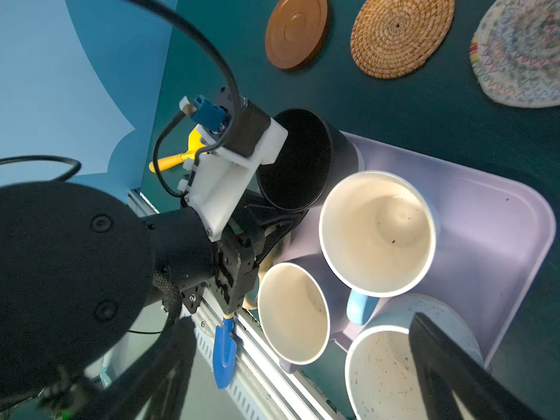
Compute the depth of the surface at (407, 404) in camera coordinates. (Unit: m) -> Estimated at 0.192 meters.
For this image, is the camera closer to the lavender tray at (497, 225) or not, when compared with the light blue mug at (378, 233)? -> yes
does the surface at (347, 359) sit further than 0.1 meters away from the lens -> yes
The surface at (338, 25) or the surface at (498, 374): which one is nearer the camera? -> Going with the surface at (498, 374).
The surface at (403, 58) is how far from the camera in m? -> It's 0.236 meters away.
Which is at less depth: the surface at (503, 248) or the surface at (270, 33)? -> The closer one is the surface at (503, 248).
